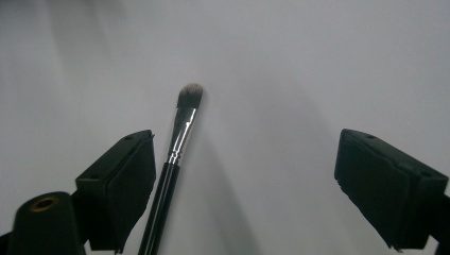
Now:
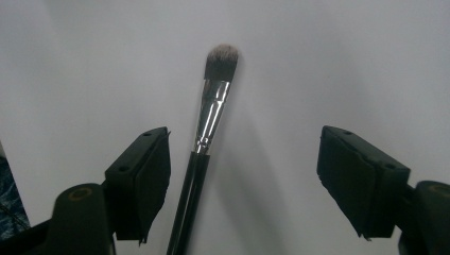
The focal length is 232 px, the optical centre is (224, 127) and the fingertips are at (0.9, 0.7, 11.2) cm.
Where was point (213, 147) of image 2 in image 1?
[183, 160]
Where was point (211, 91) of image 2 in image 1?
[182, 116]
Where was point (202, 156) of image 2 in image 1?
[173, 167]
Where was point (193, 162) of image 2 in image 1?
[165, 172]
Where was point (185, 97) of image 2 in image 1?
[160, 121]
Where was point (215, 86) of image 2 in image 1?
[185, 112]
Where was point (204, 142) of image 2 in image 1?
[175, 155]
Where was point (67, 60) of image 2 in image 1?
[65, 95]
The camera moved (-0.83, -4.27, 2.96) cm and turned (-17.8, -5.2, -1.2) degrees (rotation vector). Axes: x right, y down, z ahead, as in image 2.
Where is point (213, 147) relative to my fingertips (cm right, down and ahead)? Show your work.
Match in image 1: (183, 160)
Lens distortion: small
Without the rotation = (183, 160) rotated by (17.8, 5.2, 1.2) degrees = (205, 87)
Shift in y = 87 - 147 = -60 px
Pixels from centre = 87 - 127 = -40 px
Depth = (focal length · move down - pixels from centre · move ahead) / shift = (232 · (-4.27) - (-40) · 2.96) / (-60) = (-990.64 - (-118.4)) / (-60) = -872.24 / (-60) = 14.5 cm
Right of the camera = (x - centre x) · depth / focal length = (213 - 224) · 14.5 / 232 = -0.7 cm
Down from the camera = (y - centre y) · depth / focal length = (147 - 127) · 14.5 / 232 = 1.2 cm
Offset = (right, down, depth) - fingertips = (-0.7, 1.2, 14.5) - (0.9, 0.7, 11.2) = (-1.6, 0.5, 3.3) cm
If I closed now, would that point be between the fingertips? no
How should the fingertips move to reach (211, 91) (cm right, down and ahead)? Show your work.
Match in image 1: (182, 116)
Lens distortion: small
Without the rotation = (182, 116) rotated by (17.8, 5.2, 1.2) degrees = (203, 40)
Shift in y = 40 - 91 = -51 px
Pixels from centre = 40 - 127 = -87 px
Depth = (focal length · move down - pixels from centre · move ahead) / shift = (232 · (-4.27) - (-87) · 2.96) / (-51) = (-990.64 - (-257.52)) / (-51) = -733.12 / (-51) = 14.4 cm
Right of the camera = (x - centre x) · depth / focal length = (211 - 224) · 14.4 / 232 = -0.8 cm
Down from the camera = (y - centre y) · depth / focal length = (91 - 127) · 14.4 / 232 = -2.2 cm
Offset = (right, down, depth) - fingertips = (-0.8, -2.2, 14.4) - (0.9, 0.7, 11.2) = (-1.7, -2.9, 3.2) cm
If I closed now, would that point be between the fingertips? no
